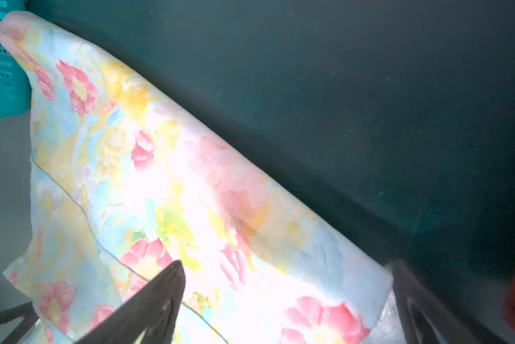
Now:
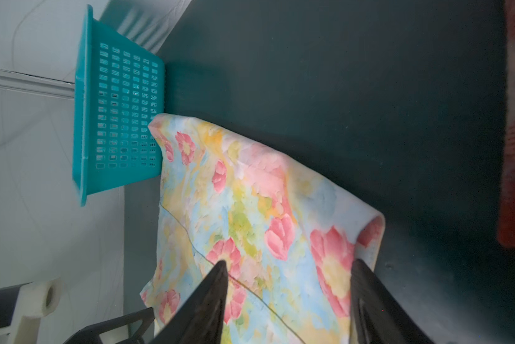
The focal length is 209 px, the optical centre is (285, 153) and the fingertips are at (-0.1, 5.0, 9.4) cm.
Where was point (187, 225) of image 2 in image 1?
[86, 206]
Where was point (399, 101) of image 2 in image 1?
[423, 126]
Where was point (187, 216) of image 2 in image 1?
[84, 193]
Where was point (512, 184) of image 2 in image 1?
out of view
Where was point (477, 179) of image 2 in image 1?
[485, 241]
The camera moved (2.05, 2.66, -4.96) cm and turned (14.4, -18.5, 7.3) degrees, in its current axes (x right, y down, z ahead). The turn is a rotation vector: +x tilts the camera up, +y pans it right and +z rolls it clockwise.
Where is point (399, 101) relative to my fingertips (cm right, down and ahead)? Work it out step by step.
Same point in image 1: (423, 126)
Lens distortion: small
Corrected for the turn = (423, 126) rotated by (-14.4, 18.5, -7.3) degrees = (545, 151)
Parallax in x = 545 − 399 = 146 px
Pixels from centre = 545 − 285 = 260 px
Depth = (focal length × move right − pixels from centre × move ahead) / parallax = (209 × 2.05 − 260 × (-4.96)) / 146 = (428.45 − (-1289.6)) / 146 = 1718.05 / 146 = 11.8 cm
Right of the camera ≈ 6.4 cm
Down from the camera ≈ -2.7 cm
Offset = (right, down, depth) − fingertips = (6.4, -2.7, 11.8) − (-0.1, 5.0, 9.4) = (6.5, -7.7, 2.4) cm
Between the fingers? no
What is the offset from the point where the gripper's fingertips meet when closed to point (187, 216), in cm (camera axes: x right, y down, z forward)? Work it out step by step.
Same point in image 1: (84, 193)
Lens distortion: small
Corrected for the turn = (84, 193) rotated by (-14.4, 18.5, -7.3) degrees = (184, 255)
Parallax in y = 255 − 216 = 39 px
Pixels from centre = 255 − 153 = 102 px
Depth = (focal length × move down − pixels from centre × move ahead) / parallax = (209 × 2.66 − 102 × (-4.96)) / 39 = (555.94 − (-505.92)) / 39 = 1061.86 / 39 = 27.2 cm
Right of the camera ≈ -12.8 cm
Down from the camera ≈ 7.7 cm
Offset = (right, down, depth) − fingertips = (-12.8, 7.7, 27.2) − (-0.1, 5.0, 9.4) = (-12.7, 2.7, 17.8) cm
Between the fingers? no
